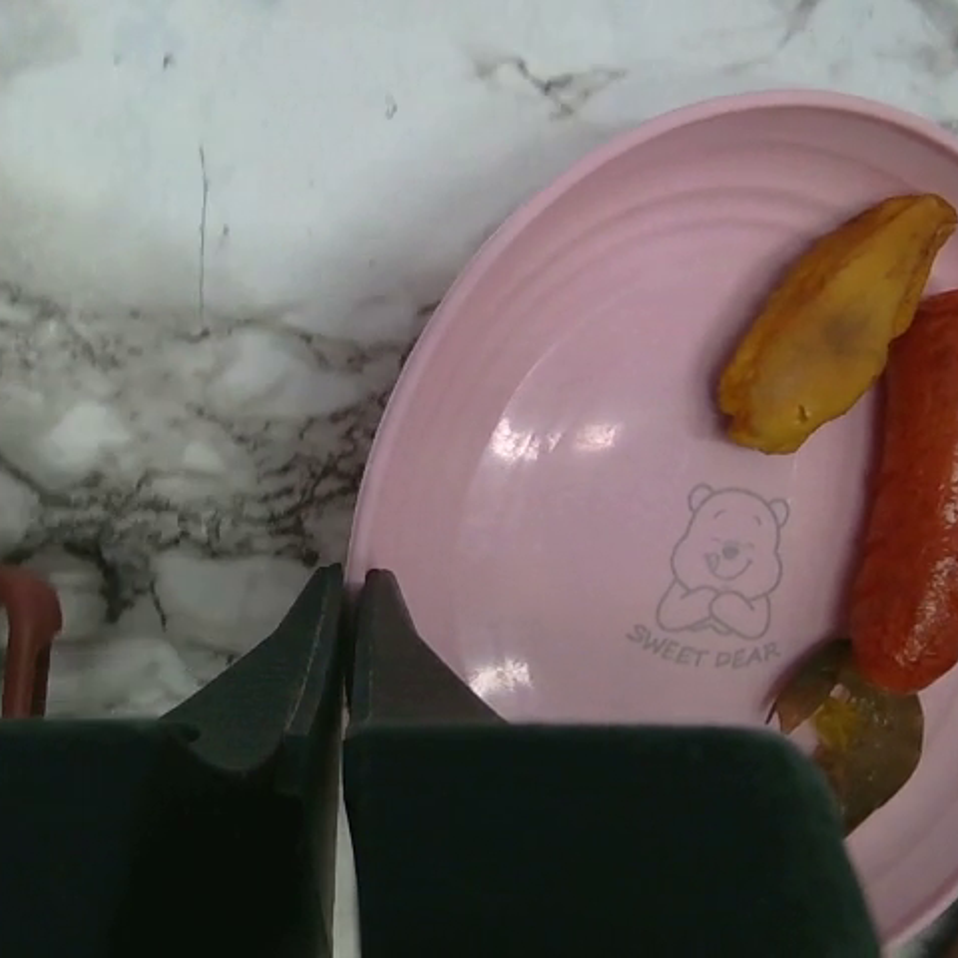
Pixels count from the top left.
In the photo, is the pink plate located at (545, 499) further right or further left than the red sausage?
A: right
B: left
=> B
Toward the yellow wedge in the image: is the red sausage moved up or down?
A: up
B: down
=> A
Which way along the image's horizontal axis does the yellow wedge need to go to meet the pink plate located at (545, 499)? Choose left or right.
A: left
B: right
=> A
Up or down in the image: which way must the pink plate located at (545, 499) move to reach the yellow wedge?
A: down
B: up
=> B
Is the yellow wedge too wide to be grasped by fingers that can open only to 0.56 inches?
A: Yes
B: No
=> A
